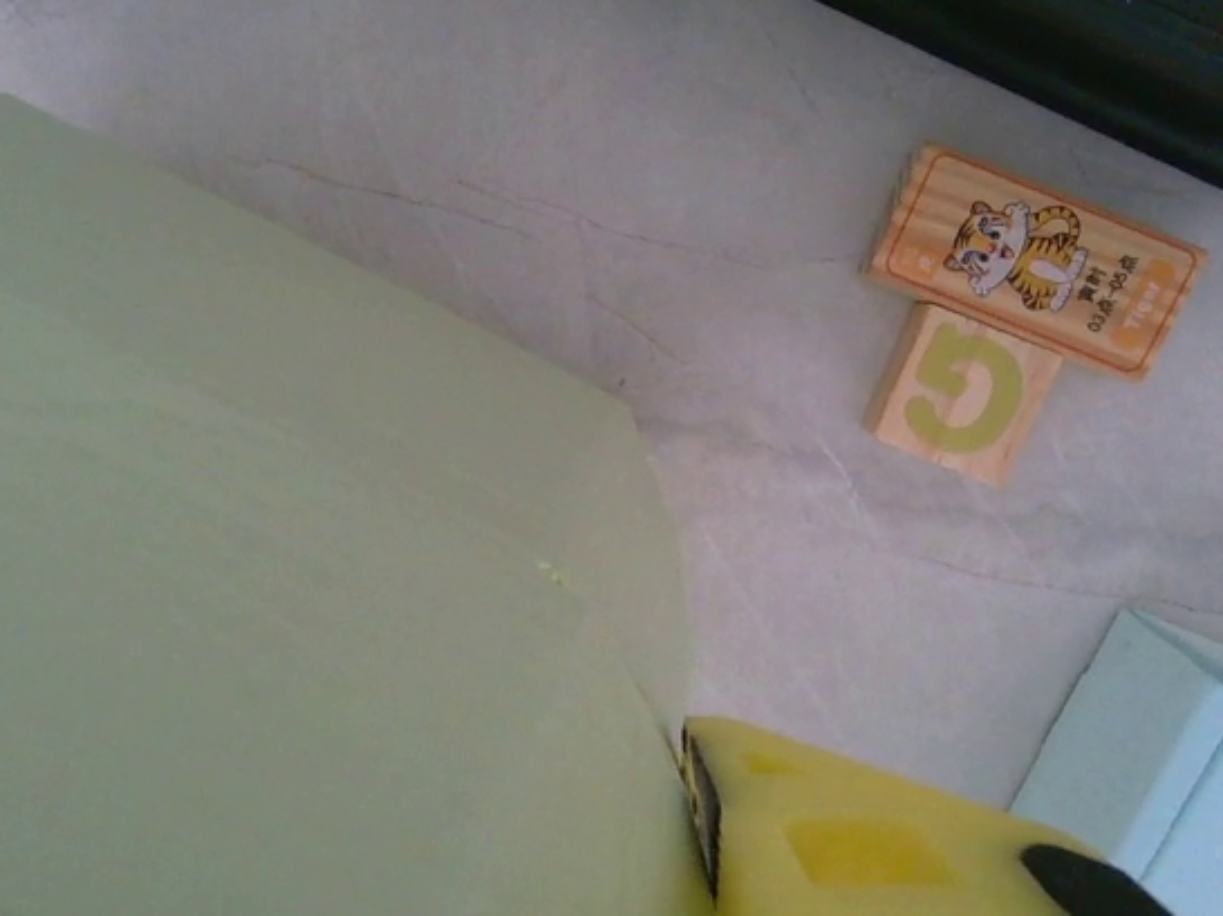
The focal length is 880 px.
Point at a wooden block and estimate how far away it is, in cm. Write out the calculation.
Pixel: (982, 242)
Edge pixels: (896, 208), (1175, 319)
Size in the image = √((1175 - 896)² + (319 - 208)²) = 300 px
Actual size ≈ 6.0 cm
Distance from the camera = focal length × actual size / size in the image = 880 × 6.0 / 300 = 17.6 cm
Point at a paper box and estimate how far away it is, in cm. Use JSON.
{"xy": [1168, 764], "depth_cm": 16.3}
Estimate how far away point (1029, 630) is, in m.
0.202
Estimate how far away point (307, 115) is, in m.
0.206
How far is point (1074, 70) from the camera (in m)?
0.174
